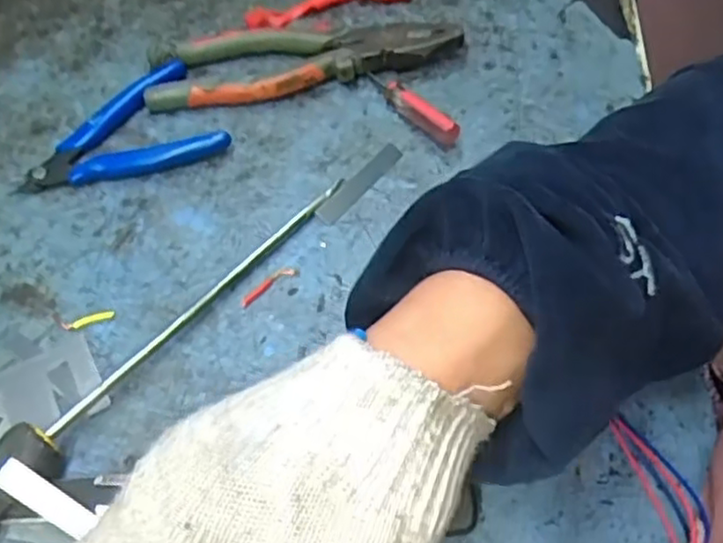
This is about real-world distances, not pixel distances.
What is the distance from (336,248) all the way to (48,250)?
15.7cm

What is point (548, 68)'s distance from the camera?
1.450 feet

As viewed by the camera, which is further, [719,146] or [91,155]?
[91,155]

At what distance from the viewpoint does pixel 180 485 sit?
7.75 inches

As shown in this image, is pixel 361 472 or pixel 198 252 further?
pixel 198 252

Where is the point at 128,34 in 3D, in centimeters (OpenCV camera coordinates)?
(-15.9, -16.1, 48.1)

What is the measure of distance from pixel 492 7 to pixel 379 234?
0.672ft

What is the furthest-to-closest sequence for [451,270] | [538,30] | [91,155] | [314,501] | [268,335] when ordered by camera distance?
[538,30], [91,155], [268,335], [451,270], [314,501]

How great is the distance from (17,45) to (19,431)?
0.297 metres

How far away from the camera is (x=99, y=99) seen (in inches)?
17.60

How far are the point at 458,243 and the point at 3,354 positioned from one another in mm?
241

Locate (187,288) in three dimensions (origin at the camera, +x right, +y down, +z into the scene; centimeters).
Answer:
(-9.0, 0.9, 36.5)

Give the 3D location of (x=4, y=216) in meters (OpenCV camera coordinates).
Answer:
(-0.202, -0.031, 0.400)

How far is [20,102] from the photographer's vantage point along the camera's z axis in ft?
1.475

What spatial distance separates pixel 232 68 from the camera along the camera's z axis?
45.3cm

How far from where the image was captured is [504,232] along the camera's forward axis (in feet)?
0.752

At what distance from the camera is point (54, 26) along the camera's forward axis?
1.605ft

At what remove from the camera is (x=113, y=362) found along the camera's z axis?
345 millimetres

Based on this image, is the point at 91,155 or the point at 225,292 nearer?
the point at 225,292

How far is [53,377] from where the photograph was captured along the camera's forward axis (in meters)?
0.340

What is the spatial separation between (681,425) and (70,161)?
351 millimetres

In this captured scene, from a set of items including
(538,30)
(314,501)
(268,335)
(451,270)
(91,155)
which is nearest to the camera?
(314,501)

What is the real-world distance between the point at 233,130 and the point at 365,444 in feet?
0.916
